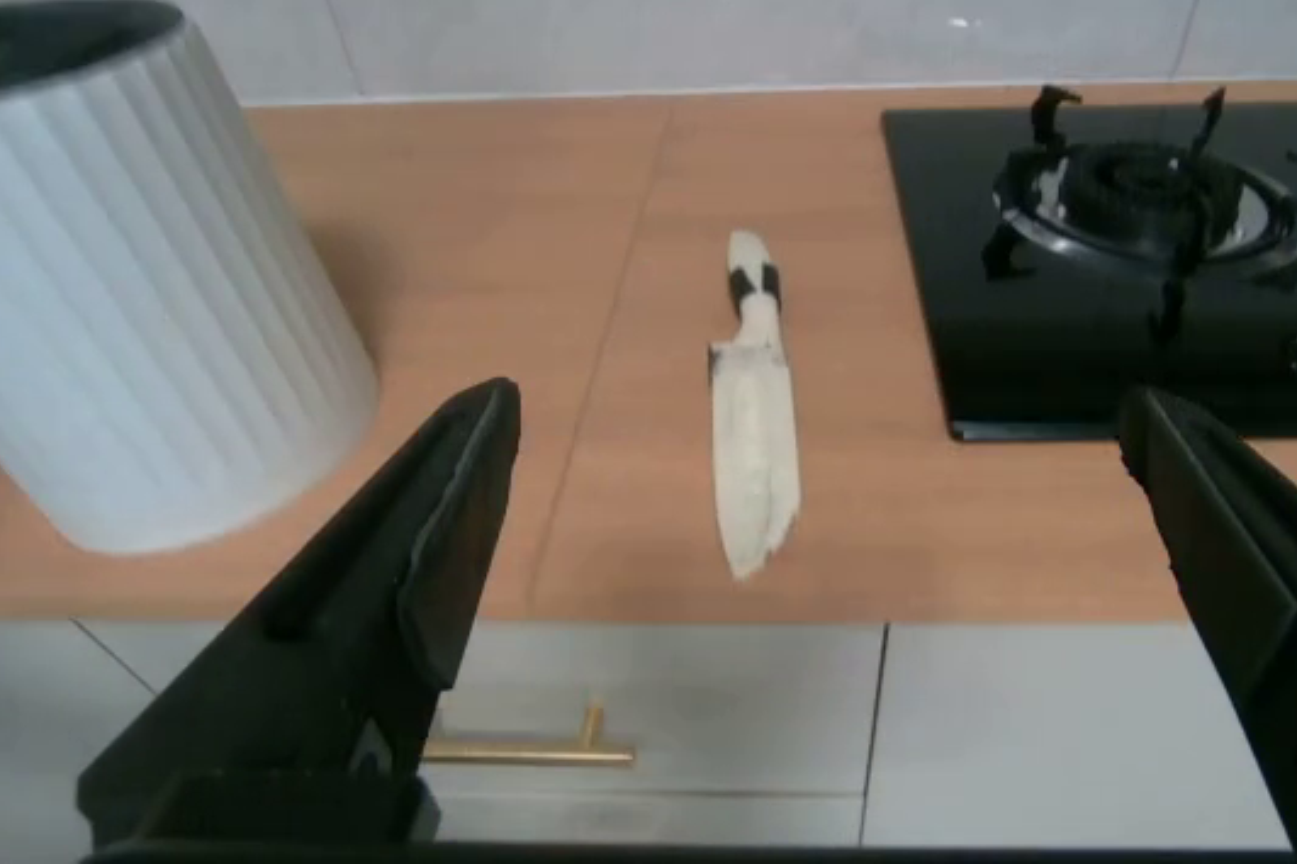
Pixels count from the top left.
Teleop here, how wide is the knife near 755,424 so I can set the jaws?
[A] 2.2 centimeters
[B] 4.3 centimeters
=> [B]
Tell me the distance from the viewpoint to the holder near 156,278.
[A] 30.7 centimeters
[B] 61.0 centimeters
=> [A]
